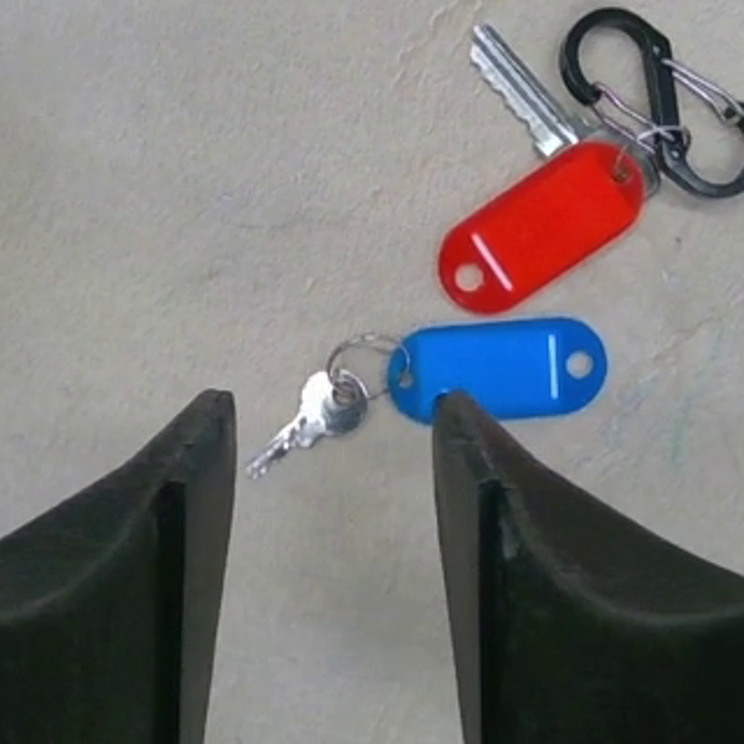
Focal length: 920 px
**Question:** If the image is split into two equal columns numbered 0 and 1 from the right, which holds the blue key tag located at 528,366, column 1 or column 0?
**Answer:** Column 0.

**Question:** Which direction, left or right, do you sweep the red tag located at 575,203 to get it farther from the gripper, as the camera sees it?
**Answer:** Right.

**Question:** If the arm swaps the places of the blue key tag located at 528,366 and the silver key located at 333,405, which way does the blue key tag located at 528,366 travel in the image, left or right?
**Answer:** Left.

**Question:** If you subtract the horizontal image position of the red tag located at 575,203 from that of the silver key located at 333,405, measured from the left edge, is the result positive?
**Answer:** No.

